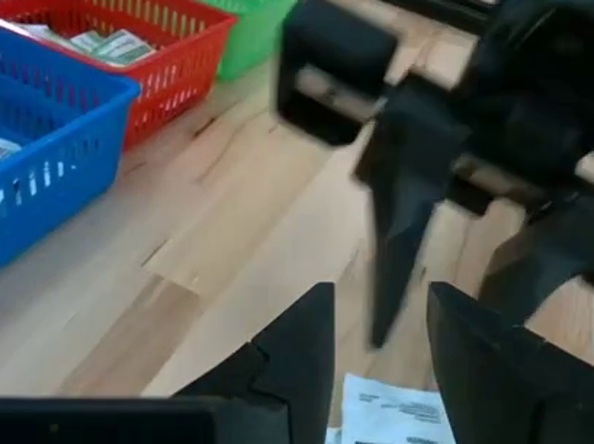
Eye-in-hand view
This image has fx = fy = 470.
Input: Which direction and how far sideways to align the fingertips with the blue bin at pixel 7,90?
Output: Left: 0.184 m
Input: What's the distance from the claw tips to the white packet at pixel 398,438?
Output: Approximately 0.096 m
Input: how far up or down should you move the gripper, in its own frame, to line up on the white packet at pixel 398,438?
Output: Down: 0.084 m
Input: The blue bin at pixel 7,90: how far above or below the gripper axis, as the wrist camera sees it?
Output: Up: 0.039 m
